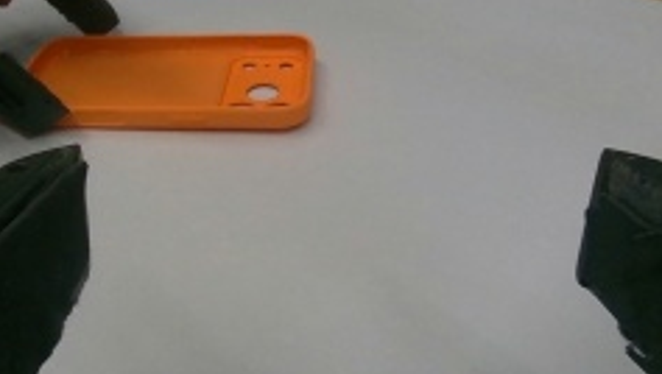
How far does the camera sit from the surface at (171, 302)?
21.0 cm.
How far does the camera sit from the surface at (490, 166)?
27.1 cm.
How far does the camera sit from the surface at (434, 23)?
37.2 cm.
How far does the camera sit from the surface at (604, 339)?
20.7 cm.
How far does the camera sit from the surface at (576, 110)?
30.4 cm.
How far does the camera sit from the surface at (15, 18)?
37.1 cm.
